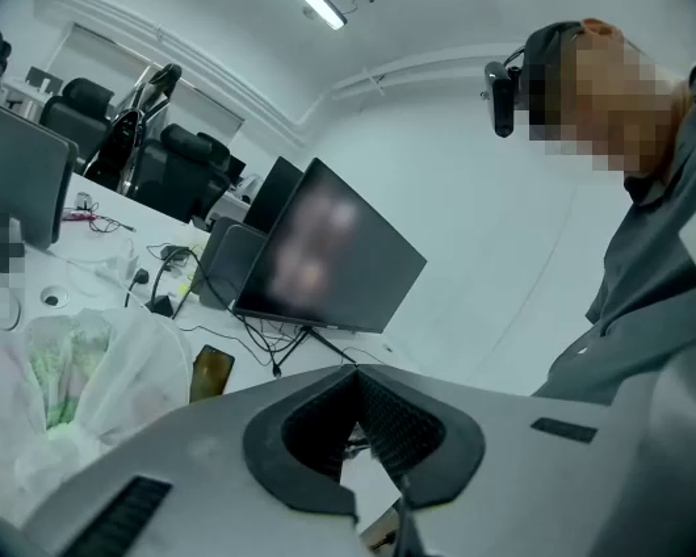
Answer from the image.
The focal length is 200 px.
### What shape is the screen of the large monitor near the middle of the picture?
Rectangular

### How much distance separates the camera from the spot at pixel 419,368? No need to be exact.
99 cm.

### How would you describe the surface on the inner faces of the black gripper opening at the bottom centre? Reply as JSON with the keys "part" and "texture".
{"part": "inner faces of the black gripper opening", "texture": "bumpy, repeating pattern"}

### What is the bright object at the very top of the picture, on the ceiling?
A ceiling light

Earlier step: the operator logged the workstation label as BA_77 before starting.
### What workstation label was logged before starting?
The workstation label logged was BA_77.

